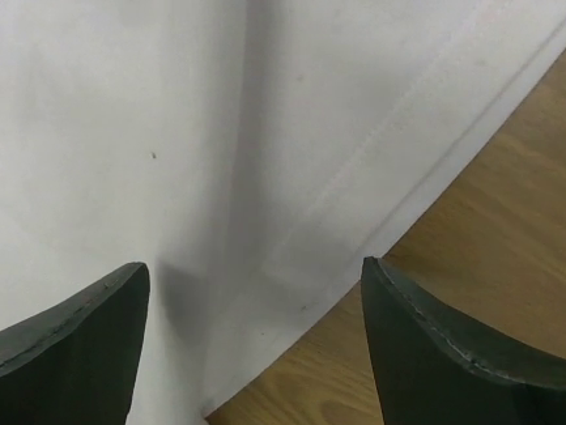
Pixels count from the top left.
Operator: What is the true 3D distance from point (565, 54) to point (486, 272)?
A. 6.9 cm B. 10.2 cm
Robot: A.
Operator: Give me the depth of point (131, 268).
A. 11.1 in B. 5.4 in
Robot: B.
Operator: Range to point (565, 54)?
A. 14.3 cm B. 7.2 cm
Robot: A.
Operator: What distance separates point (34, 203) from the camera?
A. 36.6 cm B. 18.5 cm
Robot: B.
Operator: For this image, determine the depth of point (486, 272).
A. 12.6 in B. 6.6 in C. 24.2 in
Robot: B.
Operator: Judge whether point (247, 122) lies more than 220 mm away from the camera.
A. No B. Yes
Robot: A.
